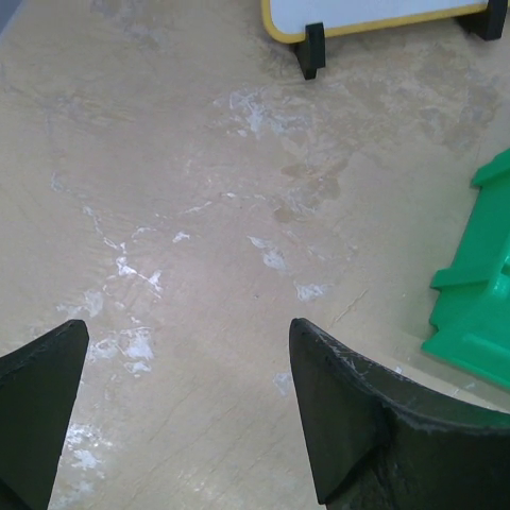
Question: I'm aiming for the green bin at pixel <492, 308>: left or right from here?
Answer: That's right.

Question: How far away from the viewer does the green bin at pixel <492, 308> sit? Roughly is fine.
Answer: 24 centimeters, roughly.

